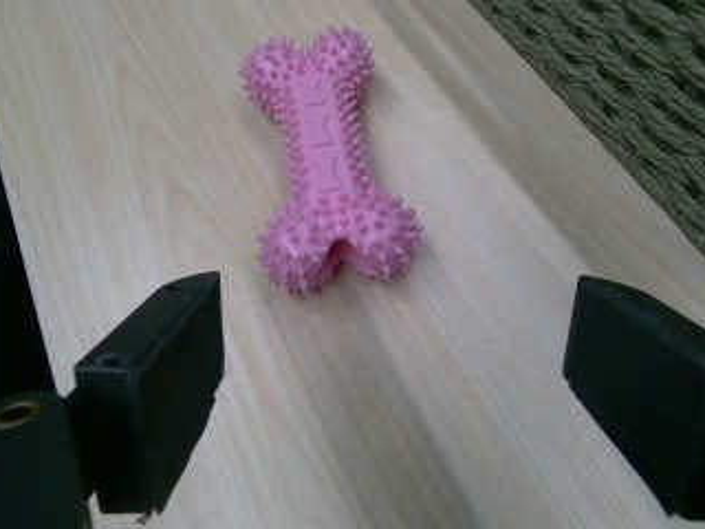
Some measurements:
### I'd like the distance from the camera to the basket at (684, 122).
Approximately 16.7cm.

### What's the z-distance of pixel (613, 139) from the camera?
Approximately 19.9cm.

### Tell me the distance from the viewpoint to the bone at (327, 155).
Approximately 17.8cm.

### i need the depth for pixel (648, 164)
Approximately 18.8cm.

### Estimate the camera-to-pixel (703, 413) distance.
Approximately 6.6cm.

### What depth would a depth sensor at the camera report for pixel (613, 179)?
Approximately 19.8cm.

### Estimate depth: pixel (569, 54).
Approximately 20.0cm.

